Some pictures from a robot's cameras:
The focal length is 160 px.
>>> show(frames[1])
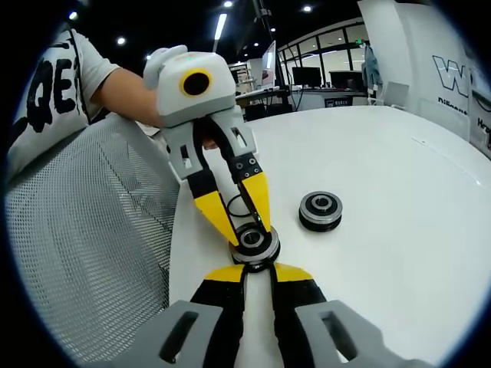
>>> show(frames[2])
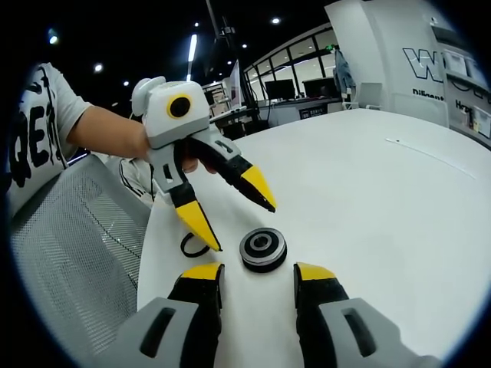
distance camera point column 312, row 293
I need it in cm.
6.4 centimetres
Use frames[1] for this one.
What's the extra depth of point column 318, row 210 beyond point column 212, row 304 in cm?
8.0 centimetres
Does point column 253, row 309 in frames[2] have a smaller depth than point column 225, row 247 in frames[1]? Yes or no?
Yes
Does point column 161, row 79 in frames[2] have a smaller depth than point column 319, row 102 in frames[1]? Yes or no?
Yes
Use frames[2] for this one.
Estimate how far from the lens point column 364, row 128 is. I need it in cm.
42.1 centimetres
